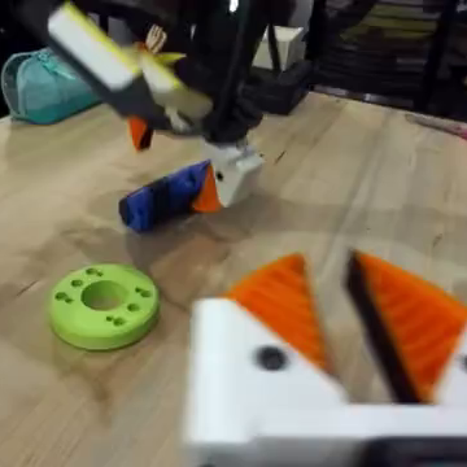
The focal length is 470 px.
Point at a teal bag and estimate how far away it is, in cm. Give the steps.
Position in the image: (55, 81)
Edge pixels: (36, 50), (59, 120)
Size in the image = sqrt((59 - 36)**2 + (120 - 50)**2) = 74 px
True size ~ 10.7 cm
Distance from the camera = focal length * true size / size in the image = 470 * 10.7 / 74 = 68.0 cm
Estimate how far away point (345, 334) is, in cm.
39.5
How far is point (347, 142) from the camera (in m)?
0.749
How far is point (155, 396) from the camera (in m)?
0.334
